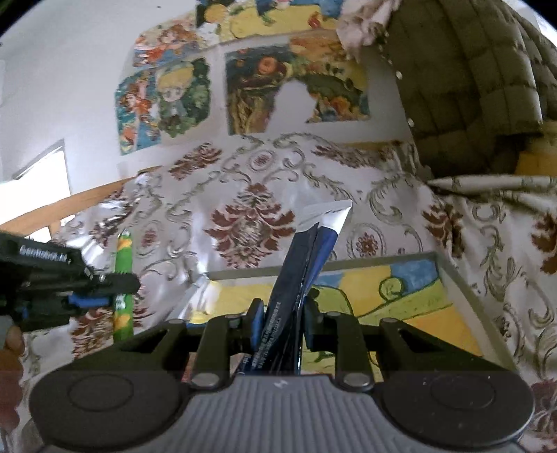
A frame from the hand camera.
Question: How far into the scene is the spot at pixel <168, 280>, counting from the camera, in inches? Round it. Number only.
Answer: 15

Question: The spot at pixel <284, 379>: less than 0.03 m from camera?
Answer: no

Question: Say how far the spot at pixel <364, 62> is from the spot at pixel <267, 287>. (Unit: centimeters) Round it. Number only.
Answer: 89

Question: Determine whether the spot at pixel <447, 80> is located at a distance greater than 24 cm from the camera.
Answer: yes

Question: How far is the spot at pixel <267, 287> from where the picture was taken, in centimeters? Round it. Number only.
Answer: 36

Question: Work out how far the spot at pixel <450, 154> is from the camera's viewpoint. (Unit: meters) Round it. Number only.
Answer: 0.48

